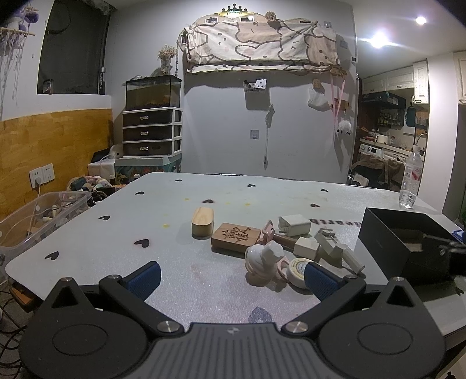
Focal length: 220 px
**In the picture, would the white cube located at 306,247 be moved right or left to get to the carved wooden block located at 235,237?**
Left.

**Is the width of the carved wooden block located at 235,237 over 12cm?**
No.

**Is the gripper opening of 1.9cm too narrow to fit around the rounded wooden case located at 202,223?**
Yes.

